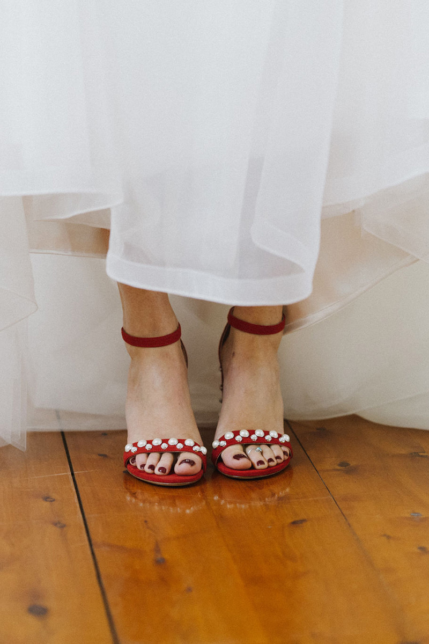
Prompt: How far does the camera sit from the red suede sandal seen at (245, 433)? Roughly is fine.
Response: 1115 millimetres

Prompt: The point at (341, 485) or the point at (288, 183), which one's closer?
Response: the point at (288, 183)

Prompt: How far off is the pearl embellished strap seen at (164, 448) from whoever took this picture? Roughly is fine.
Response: 1090 millimetres

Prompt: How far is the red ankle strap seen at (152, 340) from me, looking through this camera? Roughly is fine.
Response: 1135 millimetres

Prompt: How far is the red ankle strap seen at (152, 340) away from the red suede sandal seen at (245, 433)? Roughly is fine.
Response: 154 millimetres

